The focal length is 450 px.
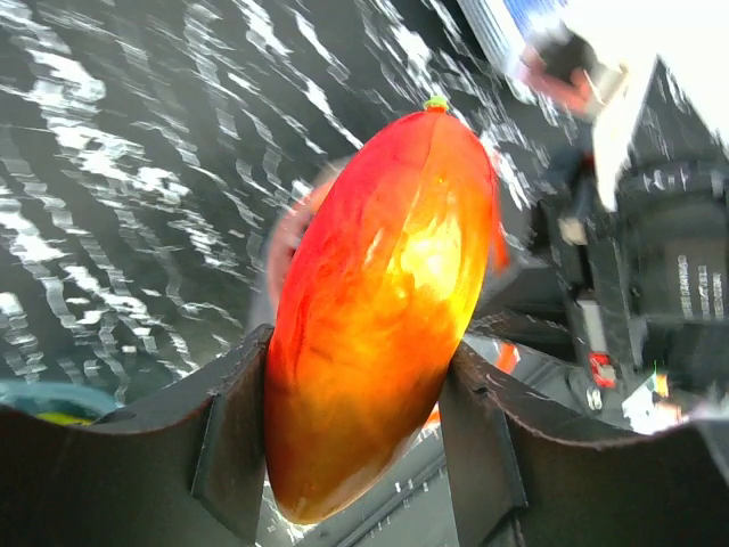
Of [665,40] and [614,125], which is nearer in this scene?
[614,125]

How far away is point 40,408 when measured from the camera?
42.3 cm

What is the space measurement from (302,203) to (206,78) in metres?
0.166

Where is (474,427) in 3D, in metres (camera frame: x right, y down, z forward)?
(0.022, 0.031, 0.092)

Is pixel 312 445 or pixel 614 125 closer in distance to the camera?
pixel 312 445

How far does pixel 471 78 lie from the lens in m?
0.508

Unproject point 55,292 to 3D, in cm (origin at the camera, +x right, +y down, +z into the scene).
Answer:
(-30.5, 1.4, 43.2)

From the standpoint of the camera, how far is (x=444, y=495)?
476mm

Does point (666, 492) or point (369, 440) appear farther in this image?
point (369, 440)

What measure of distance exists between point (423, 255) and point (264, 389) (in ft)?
0.184

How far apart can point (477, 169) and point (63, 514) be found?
4.04 inches

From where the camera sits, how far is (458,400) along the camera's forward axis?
11.0cm

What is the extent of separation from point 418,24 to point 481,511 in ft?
1.755

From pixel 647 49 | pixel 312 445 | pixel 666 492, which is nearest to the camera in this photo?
pixel 666 492

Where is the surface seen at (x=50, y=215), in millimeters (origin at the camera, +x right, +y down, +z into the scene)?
(-312, -61, 435)

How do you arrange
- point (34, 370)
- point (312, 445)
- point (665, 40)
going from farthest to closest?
point (665, 40)
point (34, 370)
point (312, 445)

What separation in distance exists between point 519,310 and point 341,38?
0.394 meters

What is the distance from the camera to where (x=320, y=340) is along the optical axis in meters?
0.105

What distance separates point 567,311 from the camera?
20.0cm

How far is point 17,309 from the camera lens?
0.426 meters

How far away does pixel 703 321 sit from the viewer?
0.560 feet

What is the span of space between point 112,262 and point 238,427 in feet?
1.368

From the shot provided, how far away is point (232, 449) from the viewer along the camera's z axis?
3.52 inches
